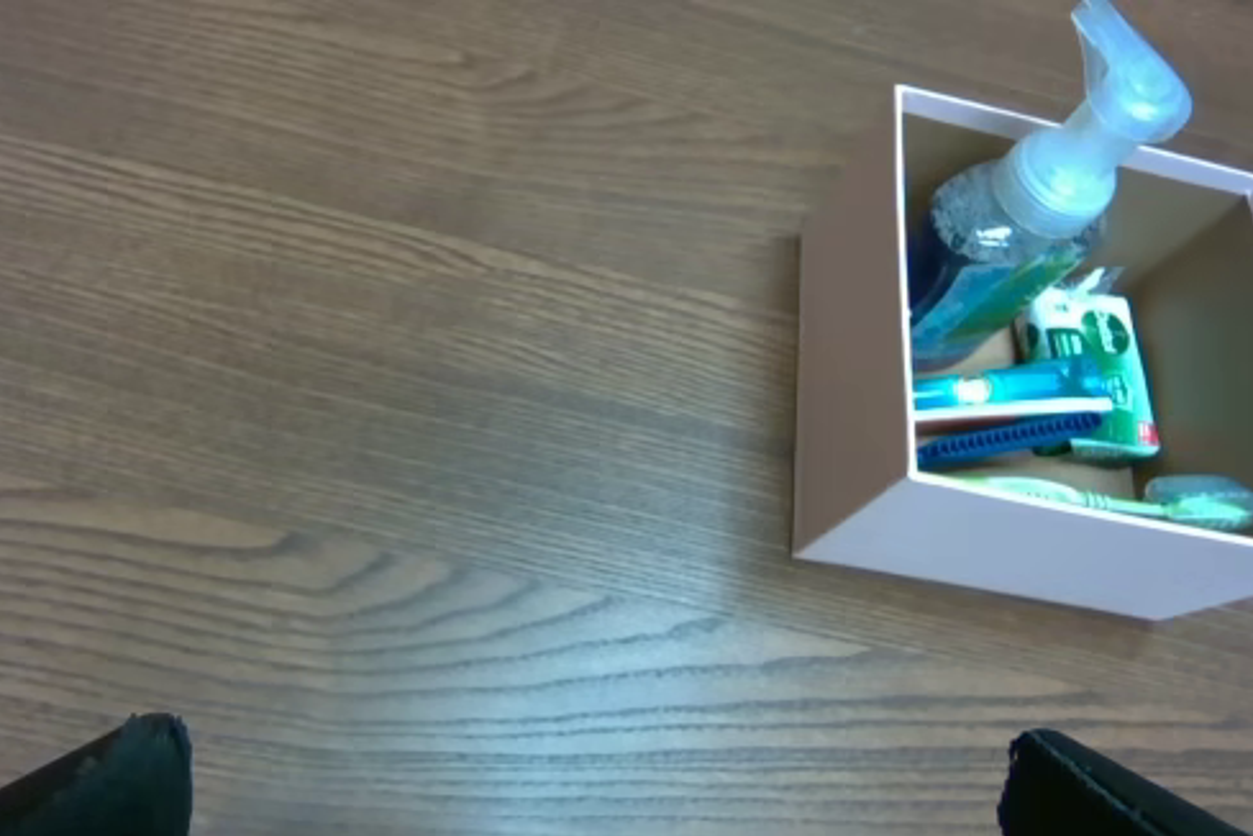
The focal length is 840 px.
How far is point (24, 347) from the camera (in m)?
0.346
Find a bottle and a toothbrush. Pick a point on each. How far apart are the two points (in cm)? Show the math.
Bottle: at (1013, 226), depth ≈ 32.8 cm
Toothbrush: at (1205, 501), depth ≈ 35.5 cm
Offset in the image plane ≈ 14.6 cm
Depth offset = 35.5 − 32.8 = 2.7 cm
Total distance = √(offset in the image plane² + depth offset²) = √(14.6² + 2.7²) = 14.8 cm
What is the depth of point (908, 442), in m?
0.288
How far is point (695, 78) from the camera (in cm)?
47.9
